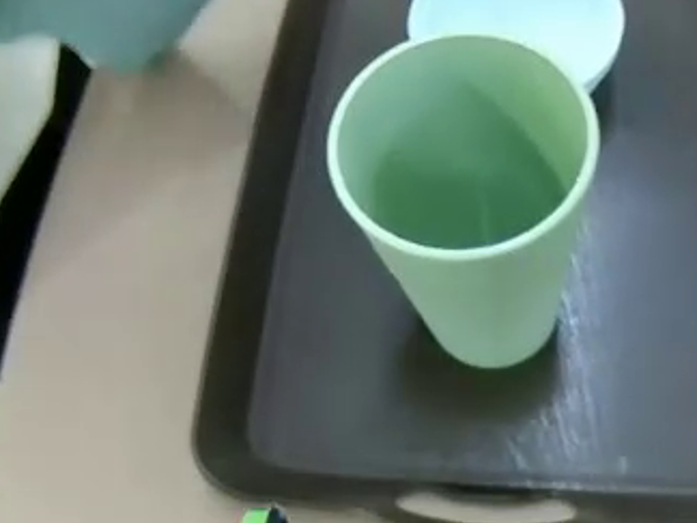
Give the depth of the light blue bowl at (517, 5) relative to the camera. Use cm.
40.1cm

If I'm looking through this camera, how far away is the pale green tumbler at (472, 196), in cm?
33.5cm

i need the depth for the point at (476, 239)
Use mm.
357mm

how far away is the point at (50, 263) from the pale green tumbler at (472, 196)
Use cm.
27.3cm

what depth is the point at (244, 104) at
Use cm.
48.0cm

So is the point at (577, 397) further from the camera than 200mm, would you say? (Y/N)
Y

